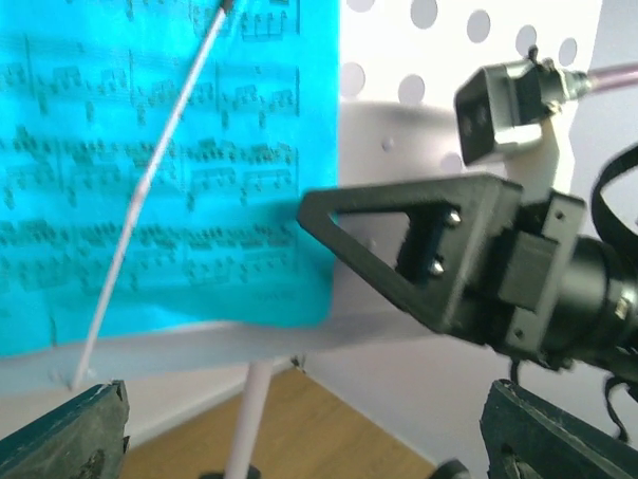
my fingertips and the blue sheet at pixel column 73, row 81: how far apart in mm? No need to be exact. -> roughly 166mm
